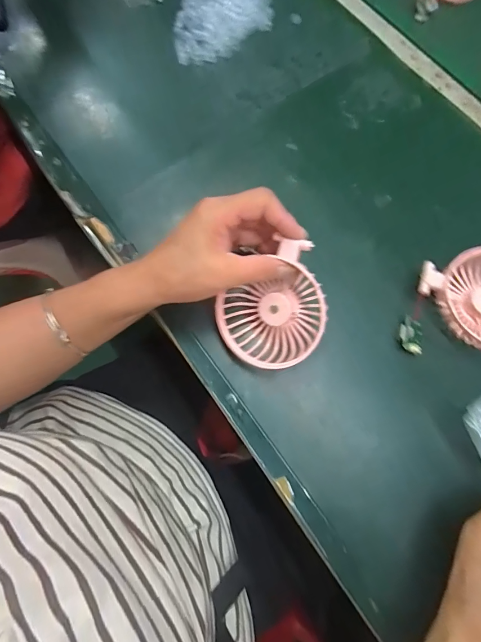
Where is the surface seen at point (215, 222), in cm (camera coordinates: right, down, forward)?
(-1.7, -7.1, 25.0)

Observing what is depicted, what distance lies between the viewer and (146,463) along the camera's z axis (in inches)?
14.18

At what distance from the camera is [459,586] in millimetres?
254

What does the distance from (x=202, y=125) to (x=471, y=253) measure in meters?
0.301

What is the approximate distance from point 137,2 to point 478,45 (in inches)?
19.37

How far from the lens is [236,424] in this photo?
31.8 cm

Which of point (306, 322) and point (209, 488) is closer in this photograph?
point (306, 322)

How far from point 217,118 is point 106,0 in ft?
0.818

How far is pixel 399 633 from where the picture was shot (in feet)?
0.938

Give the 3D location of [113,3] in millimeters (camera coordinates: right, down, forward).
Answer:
(-165, -413, 431)

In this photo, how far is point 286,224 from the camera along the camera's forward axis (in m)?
0.259

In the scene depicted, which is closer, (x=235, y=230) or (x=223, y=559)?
(x=235, y=230)

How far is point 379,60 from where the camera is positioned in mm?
398

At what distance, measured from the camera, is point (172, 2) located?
1.360 ft

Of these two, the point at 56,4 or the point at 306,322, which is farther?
the point at 56,4

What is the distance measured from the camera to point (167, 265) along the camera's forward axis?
0.825ft

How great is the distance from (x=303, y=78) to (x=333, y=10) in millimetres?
119

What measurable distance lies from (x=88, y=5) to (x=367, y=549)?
2.181ft

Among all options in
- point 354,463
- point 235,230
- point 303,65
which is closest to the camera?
point 235,230

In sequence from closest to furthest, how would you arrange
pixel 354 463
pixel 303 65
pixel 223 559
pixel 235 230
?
pixel 235 230
pixel 354 463
pixel 223 559
pixel 303 65

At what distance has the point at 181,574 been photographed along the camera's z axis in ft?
0.933

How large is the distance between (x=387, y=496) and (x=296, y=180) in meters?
0.304

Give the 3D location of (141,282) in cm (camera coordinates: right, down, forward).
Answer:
(-7.0, -3.0, 25.9)
